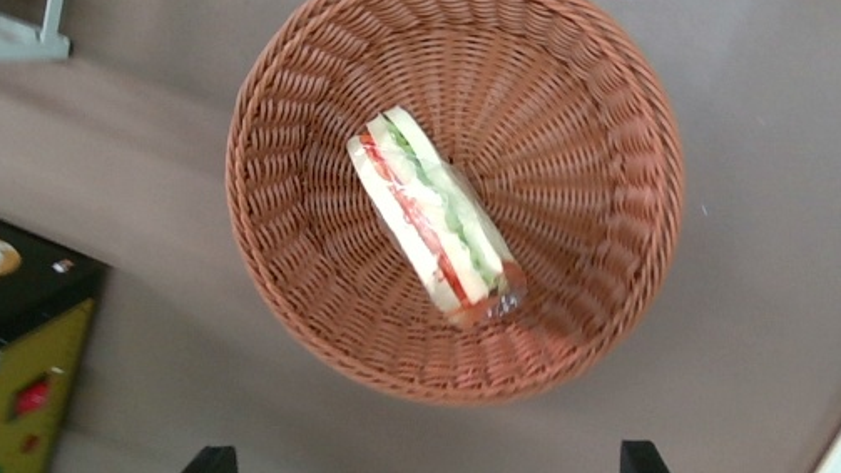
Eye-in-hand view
The off-center distance of the basket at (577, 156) from the gripper centerline is 3.4 inches to the right.
The distance from the fingertips to the sandwich is 8.7 inches.
Aligning the fingers with the basket, as seen in the wrist camera, takes a vertical move of 1.8 inches up.
In the pointing direction, the distance still to close between the jaws and the basket is 11.6 inches.
